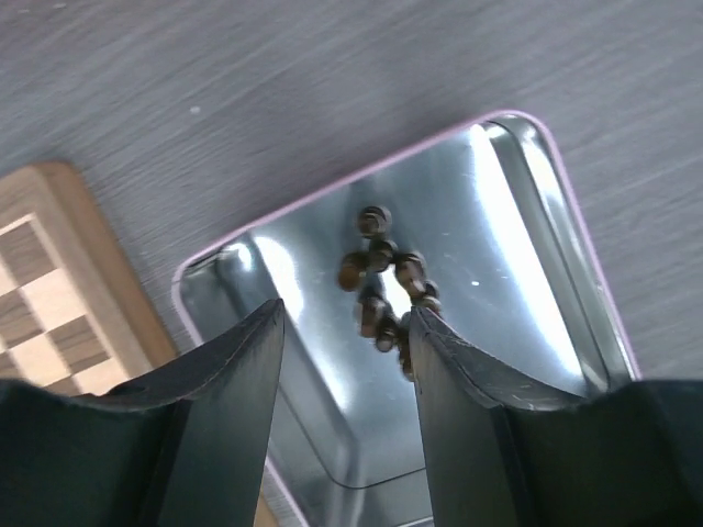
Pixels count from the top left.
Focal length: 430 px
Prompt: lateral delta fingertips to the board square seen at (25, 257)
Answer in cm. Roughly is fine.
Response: 18 centimeters to the left

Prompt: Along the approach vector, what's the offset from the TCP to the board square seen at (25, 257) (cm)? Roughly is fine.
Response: 7 centimeters

